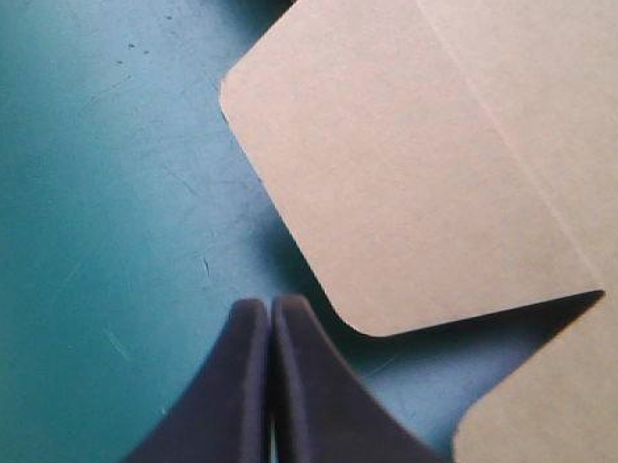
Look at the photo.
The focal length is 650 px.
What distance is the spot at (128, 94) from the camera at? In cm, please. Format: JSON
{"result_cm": 36.6}
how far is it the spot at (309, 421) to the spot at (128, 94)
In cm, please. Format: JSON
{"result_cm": 32.2}
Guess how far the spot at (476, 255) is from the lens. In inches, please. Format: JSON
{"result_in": 9.2}
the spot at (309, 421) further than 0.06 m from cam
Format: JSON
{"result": true}
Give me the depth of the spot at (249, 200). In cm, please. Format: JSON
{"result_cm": 33.9}
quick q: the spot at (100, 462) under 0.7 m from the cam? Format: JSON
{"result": true}
